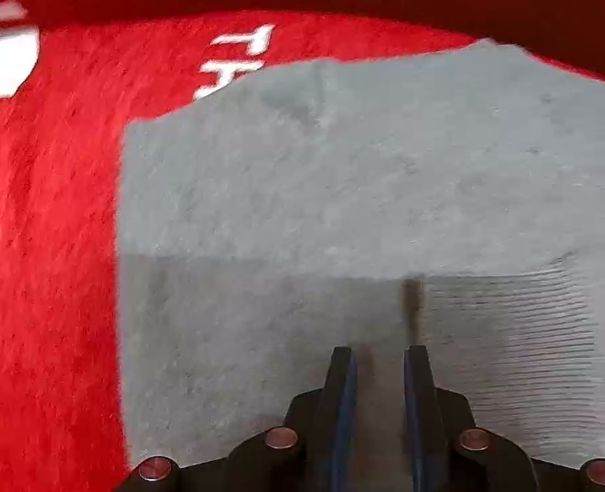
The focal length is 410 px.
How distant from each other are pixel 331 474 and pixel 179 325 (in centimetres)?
10.6

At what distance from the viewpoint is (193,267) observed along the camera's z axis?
0.565 feet

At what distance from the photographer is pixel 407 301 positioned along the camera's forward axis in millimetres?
162

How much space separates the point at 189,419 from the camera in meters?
0.147

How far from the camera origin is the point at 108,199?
8.15 inches

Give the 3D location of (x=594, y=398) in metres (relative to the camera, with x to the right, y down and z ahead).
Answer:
(0.122, 0.067, 0.136)

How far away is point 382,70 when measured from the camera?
0.207m

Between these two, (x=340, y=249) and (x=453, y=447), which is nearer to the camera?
(x=453, y=447)

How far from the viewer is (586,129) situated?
0.637 feet

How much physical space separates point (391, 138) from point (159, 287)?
126 mm

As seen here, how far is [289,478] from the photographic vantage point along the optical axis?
74 mm

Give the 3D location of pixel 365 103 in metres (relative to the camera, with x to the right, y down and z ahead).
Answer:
(0.030, -0.072, 0.199)

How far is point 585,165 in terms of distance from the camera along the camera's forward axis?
0.185 m

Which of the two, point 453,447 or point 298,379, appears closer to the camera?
point 453,447

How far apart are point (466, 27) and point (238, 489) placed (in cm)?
26.2

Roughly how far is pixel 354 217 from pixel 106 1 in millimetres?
236

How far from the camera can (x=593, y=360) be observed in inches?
5.62

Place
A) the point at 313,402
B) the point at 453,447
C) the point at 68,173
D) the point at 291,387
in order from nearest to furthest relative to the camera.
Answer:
the point at 453,447 < the point at 313,402 < the point at 291,387 < the point at 68,173

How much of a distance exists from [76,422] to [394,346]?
0.160 metres

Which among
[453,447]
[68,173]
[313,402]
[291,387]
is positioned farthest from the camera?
[68,173]

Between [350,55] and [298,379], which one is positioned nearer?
[298,379]

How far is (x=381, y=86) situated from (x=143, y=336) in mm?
166

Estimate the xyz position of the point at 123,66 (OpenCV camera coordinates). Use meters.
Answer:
(-0.124, -0.116, 0.239)
